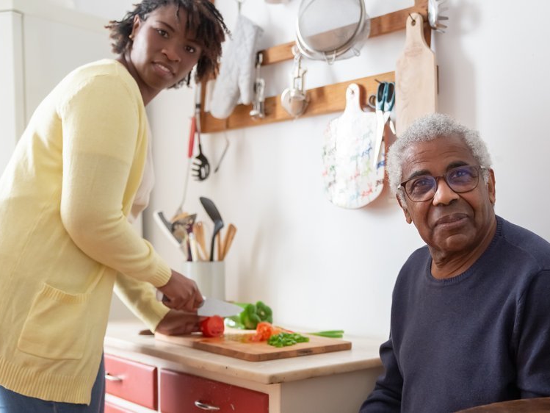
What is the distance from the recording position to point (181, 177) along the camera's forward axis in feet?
7.70

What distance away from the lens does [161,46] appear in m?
1.42

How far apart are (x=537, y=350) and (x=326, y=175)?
0.90m

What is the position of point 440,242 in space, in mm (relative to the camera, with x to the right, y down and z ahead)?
(302, 65, 1132)

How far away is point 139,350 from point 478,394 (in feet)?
2.81

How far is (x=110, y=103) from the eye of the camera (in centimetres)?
123

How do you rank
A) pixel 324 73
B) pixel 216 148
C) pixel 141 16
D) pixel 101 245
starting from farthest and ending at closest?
pixel 216 148
pixel 324 73
pixel 141 16
pixel 101 245

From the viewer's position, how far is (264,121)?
1.99 m

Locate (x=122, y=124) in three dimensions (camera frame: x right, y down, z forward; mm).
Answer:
(-292, -157, 1226)

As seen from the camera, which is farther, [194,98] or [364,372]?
[194,98]

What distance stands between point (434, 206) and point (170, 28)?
72 centimetres

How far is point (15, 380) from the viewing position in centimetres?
118

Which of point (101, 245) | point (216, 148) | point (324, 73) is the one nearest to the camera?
point (101, 245)

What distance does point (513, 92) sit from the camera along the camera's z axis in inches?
53.1

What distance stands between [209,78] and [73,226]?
995 millimetres

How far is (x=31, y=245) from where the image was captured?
1.22m

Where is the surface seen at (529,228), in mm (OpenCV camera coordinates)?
(548, 47, 1324)

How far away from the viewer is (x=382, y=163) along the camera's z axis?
1.60m

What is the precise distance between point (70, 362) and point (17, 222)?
11.2 inches

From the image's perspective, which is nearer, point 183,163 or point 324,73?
point 324,73

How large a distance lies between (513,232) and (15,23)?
1.68 m

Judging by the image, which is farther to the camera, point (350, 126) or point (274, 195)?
point (274, 195)

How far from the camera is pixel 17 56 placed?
205 cm
